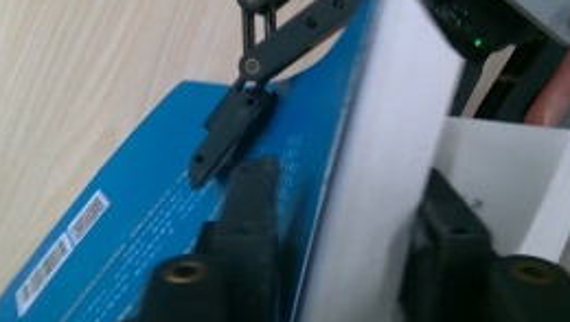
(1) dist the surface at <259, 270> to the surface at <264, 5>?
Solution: 10.7 cm
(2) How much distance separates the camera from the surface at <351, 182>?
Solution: 8.0 cm
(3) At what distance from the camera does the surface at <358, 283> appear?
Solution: 8.4 cm
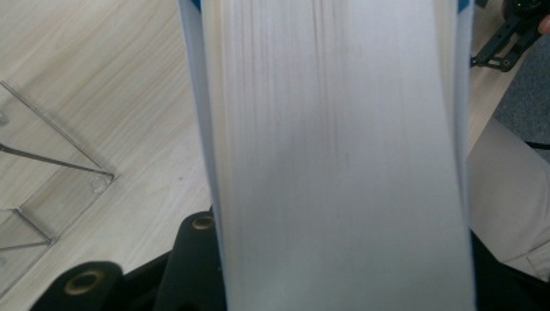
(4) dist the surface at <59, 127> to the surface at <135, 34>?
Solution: 12.3 cm
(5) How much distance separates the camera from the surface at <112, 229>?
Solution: 28.1 cm
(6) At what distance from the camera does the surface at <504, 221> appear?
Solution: 38.8 cm
